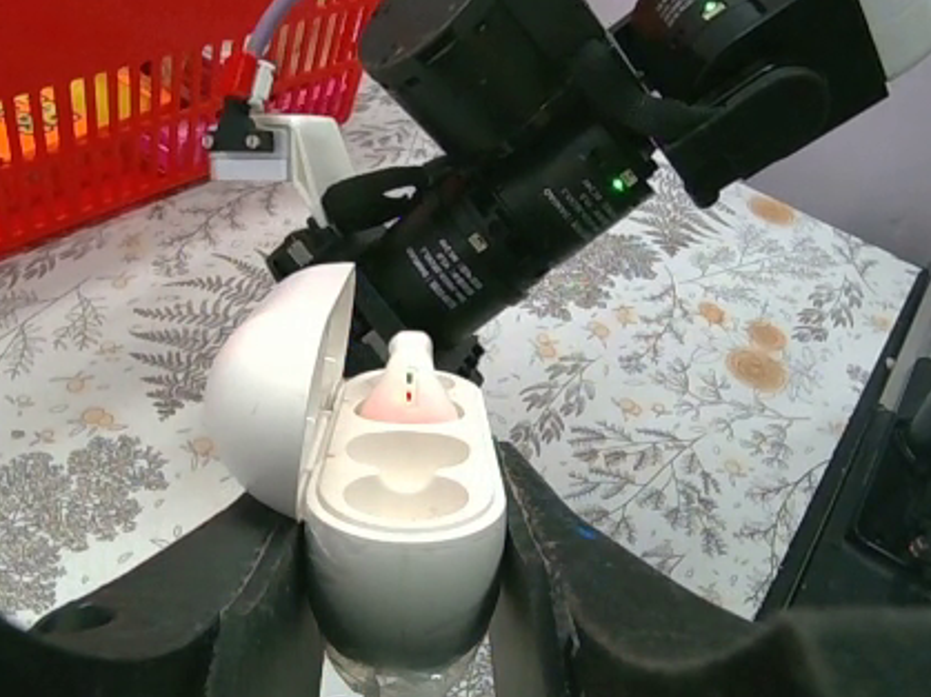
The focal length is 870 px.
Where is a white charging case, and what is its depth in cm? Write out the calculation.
Pixel: (401, 504)
Edge pixels: (272, 292), (477, 640)
Size in pixels = √((477 − 272)² + (640 − 292)²) = 404 px
Real size ≈ 5.1 cm
Depth = focal length × real size / size in pixels = 870 × 5.1 / 404 = 11.0 cm
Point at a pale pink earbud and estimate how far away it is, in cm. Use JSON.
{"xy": [412, 398], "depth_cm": 12.5}
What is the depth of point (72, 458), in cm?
43.0
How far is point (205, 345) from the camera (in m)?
0.50
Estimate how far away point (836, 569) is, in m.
0.46
